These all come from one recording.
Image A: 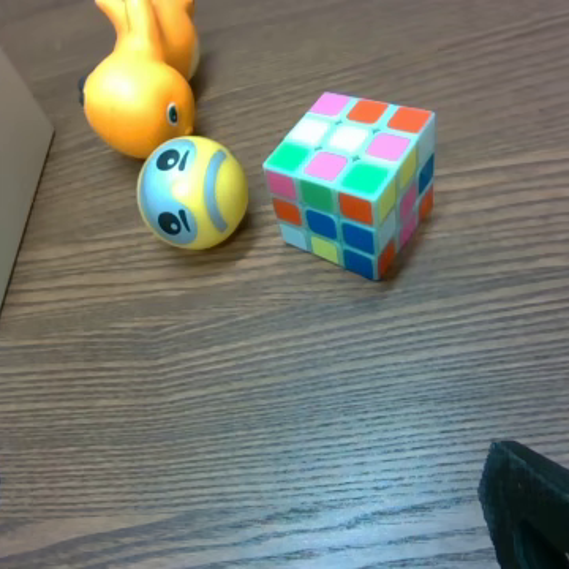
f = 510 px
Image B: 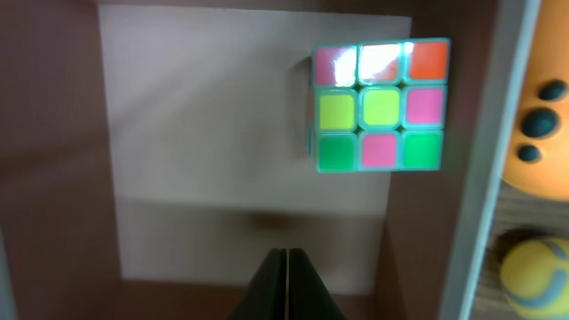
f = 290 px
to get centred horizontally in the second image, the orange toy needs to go left.
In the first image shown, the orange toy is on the left.
